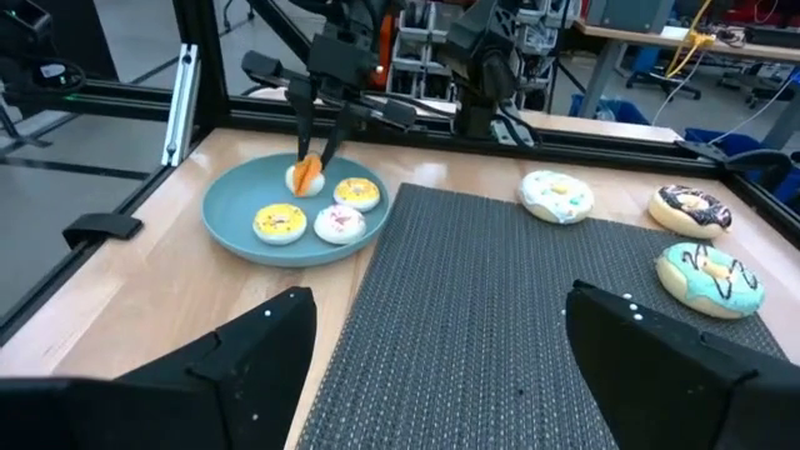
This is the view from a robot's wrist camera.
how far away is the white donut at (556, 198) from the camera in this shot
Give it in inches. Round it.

17 inches, roughly.

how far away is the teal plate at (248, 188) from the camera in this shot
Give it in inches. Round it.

17 inches, roughly.

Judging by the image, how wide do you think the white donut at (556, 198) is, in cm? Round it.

I'd put it at 8 centimeters.

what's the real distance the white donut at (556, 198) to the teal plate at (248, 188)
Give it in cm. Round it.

It comes to 33 centimeters.

